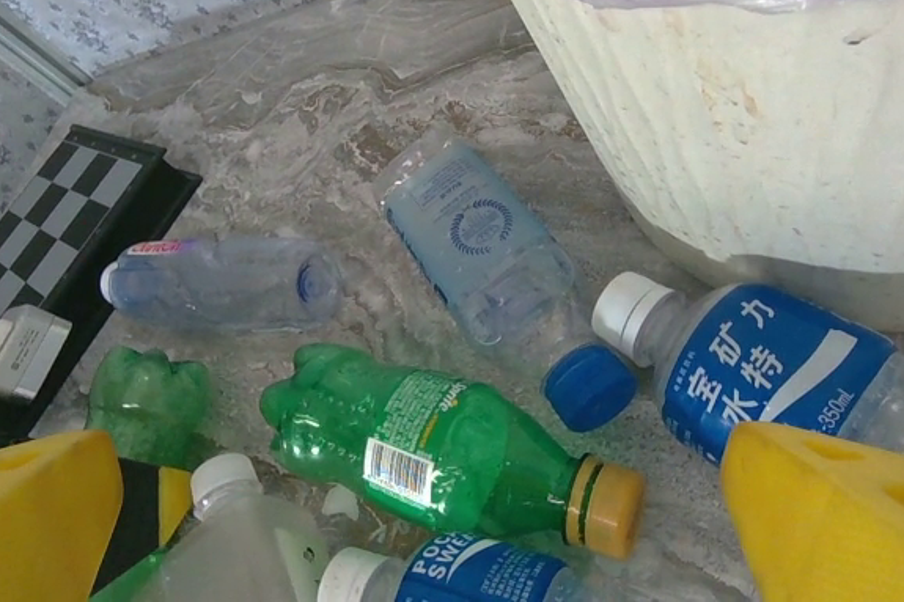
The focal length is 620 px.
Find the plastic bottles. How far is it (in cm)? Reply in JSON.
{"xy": [453, 453], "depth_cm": 22.2}
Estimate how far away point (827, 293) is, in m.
0.208
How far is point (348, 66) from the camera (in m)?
0.489
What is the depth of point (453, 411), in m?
0.232
